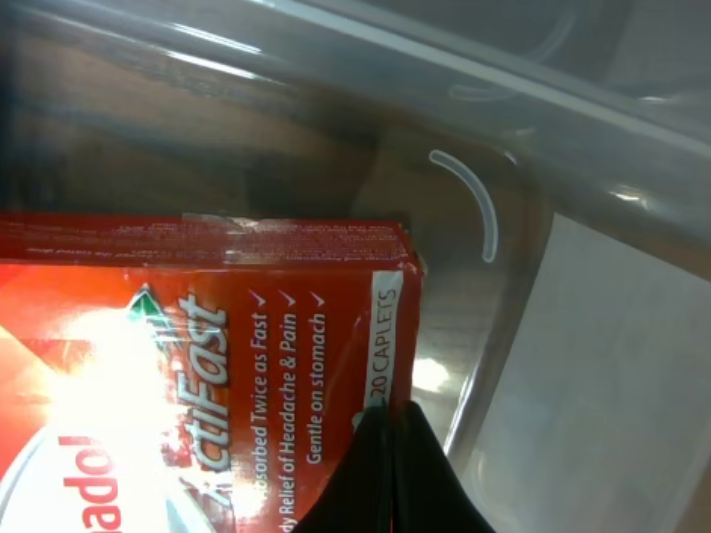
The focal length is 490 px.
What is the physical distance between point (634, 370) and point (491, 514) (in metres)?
0.062

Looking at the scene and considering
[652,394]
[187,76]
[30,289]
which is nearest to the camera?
[30,289]

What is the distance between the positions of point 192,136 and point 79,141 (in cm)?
2.4

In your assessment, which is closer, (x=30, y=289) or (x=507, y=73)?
(x=30, y=289)

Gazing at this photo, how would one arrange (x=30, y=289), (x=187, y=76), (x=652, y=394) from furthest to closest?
(x=652, y=394) > (x=187, y=76) > (x=30, y=289)

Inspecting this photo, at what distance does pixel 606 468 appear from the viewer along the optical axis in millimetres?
148

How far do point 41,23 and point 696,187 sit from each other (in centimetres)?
15.8

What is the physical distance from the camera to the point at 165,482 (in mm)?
92

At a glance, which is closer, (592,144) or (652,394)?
(592,144)

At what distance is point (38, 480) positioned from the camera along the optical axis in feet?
0.303

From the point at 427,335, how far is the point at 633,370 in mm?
64

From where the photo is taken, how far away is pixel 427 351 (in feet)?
0.425

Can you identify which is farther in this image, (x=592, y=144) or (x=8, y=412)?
(x=592, y=144)

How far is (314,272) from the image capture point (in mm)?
82

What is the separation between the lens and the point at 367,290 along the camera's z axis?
3.27 inches

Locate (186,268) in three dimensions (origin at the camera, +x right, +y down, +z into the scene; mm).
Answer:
(-27, 0, 82)

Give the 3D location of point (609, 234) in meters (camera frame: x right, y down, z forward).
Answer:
(0.068, -0.009, 0.126)

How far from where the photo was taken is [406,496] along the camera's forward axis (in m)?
0.066

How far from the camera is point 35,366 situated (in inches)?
3.38

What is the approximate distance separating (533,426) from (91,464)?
0.112 m

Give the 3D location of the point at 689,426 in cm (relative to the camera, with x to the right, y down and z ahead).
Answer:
(10.5, 5.0, 14.5)

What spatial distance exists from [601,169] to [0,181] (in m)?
0.138

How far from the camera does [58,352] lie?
85 mm
